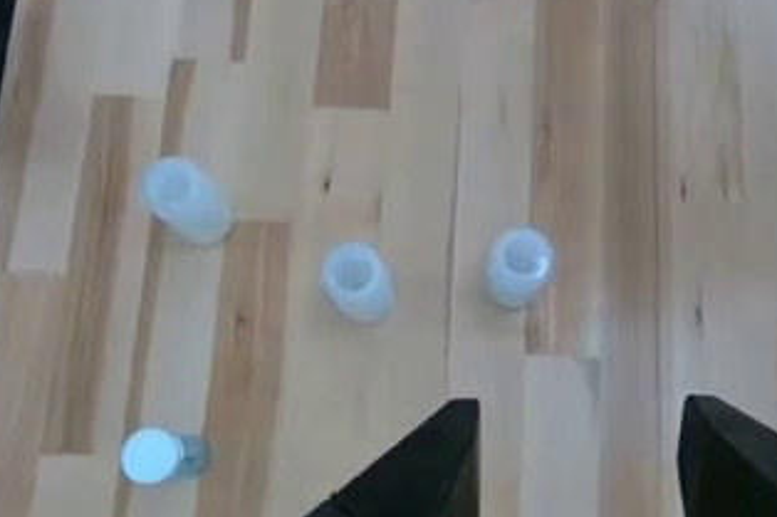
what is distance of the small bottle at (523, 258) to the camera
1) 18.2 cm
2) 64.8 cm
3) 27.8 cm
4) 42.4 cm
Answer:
4
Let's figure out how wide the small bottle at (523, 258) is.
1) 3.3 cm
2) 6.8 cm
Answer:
1
